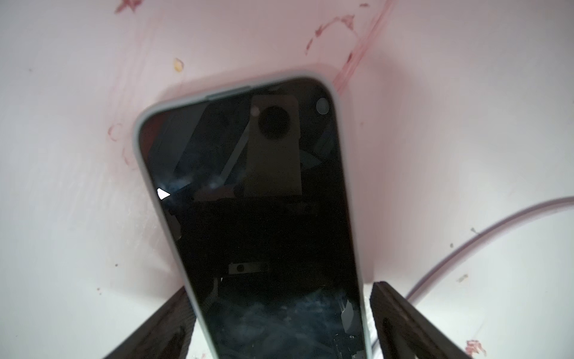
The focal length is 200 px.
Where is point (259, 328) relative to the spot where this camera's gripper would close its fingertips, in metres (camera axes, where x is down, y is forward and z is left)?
(0.019, 0.004, 0.013)

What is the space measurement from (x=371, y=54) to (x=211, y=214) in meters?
0.088

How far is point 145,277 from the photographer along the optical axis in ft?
0.301

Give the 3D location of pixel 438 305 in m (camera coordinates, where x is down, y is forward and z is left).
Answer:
(0.064, 0.108, -0.082)

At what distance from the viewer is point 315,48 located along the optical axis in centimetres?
7.6

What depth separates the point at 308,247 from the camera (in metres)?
0.093

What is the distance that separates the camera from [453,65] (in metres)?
0.080

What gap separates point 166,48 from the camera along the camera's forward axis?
7.3cm

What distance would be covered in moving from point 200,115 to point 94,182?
5.0cm

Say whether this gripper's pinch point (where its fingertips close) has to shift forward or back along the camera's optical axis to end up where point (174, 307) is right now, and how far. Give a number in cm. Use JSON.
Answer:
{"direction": "back", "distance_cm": 1.9}

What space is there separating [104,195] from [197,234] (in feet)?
0.130

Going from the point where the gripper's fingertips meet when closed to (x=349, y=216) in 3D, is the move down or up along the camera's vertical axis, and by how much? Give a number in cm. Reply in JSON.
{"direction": "up", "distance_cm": 3.4}

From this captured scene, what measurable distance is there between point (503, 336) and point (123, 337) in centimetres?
20.7

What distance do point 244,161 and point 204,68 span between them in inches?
1.39

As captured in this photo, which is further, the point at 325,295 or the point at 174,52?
the point at 325,295

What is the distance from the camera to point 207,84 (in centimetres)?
7.7

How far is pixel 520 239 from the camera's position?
0.332 ft

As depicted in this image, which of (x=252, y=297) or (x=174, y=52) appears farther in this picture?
(x=252, y=297)

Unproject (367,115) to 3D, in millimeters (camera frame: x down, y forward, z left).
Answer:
(-24, 83, -34)

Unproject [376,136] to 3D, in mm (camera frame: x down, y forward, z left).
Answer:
(-16, 85, -38)

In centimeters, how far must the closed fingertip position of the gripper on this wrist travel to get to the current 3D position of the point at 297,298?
0.8

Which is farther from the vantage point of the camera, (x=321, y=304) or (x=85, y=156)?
(x=321, y=304)

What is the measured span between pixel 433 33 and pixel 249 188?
3.63 inches

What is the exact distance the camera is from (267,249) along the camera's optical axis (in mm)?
92

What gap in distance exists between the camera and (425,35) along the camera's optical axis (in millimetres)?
77
